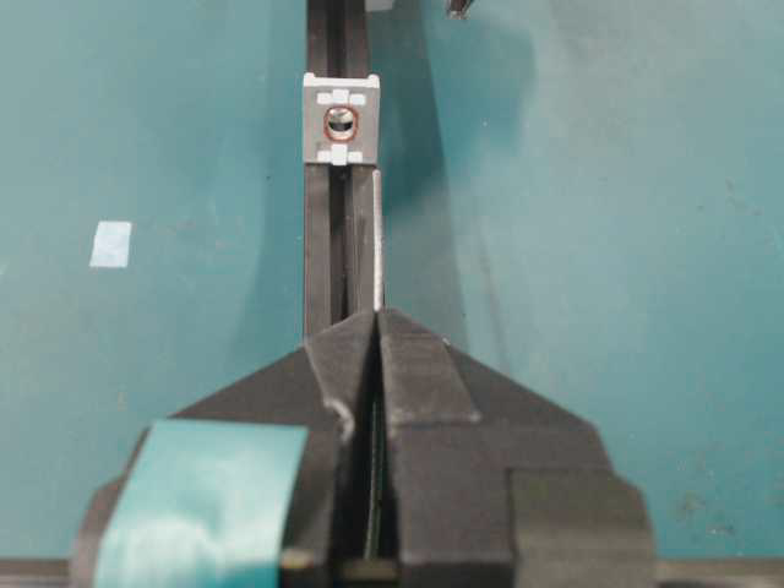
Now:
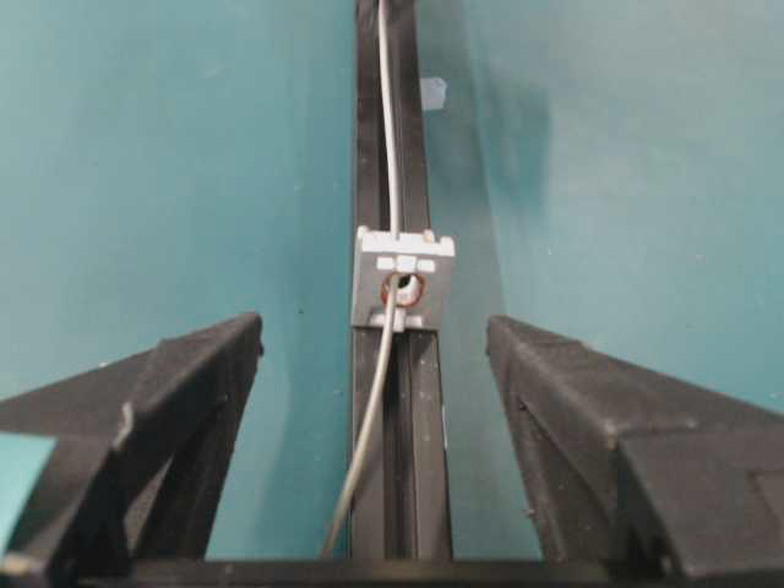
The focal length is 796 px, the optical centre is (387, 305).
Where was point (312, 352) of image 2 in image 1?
[278, 207]
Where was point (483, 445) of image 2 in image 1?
[425, 274]
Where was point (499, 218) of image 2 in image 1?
[441, 98]
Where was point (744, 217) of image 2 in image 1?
[661, 91]
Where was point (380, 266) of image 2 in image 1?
[320, 101]
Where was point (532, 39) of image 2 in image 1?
out of view
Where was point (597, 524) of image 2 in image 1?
on the gripper
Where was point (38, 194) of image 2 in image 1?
[35, 89]
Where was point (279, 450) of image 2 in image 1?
[252, 282]
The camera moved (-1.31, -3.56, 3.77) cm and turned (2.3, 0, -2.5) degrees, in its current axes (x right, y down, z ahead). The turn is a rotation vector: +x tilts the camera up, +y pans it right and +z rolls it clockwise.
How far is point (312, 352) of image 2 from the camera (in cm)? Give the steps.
Match in image 1: (278, 207)
Lens distortion: small
With the camera's turn undone = (278, 207) rotated by (-2.3, 0, 2.5) degrees = (282, 235)
Shift in y = 235 - 352 = -117 px
Pixels from centre = 235 - 305 = -70 px
Depth = (focal length * move down - pixels from centre * move ahead) / shift = (796 * (-3.56) - (-70) * 3.77) / (-117) = (-2833.76 - (-263.9)) / (-117) = -2569.86 / (-117) = 22.0 cm
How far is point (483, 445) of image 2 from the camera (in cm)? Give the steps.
Match in image 1: (425, 274)
Lens distortion: small
With the camera's turn undone = (425, 274) rotated by (-2.3, 0, 2.5) degrees = (426, 308)
Shift in y = 308 - 445 = -137 px
Pixels from centre = 308 - 305 = 3 px
Depth = (focal length * move down - pixels from centre * move ahead) / shift = (796 * (-3.56) - 3 * 3.77) / (-137) = (-2833.76 - 11.31) / (-137) = -2845.07 / (-137) = 20.8 cm
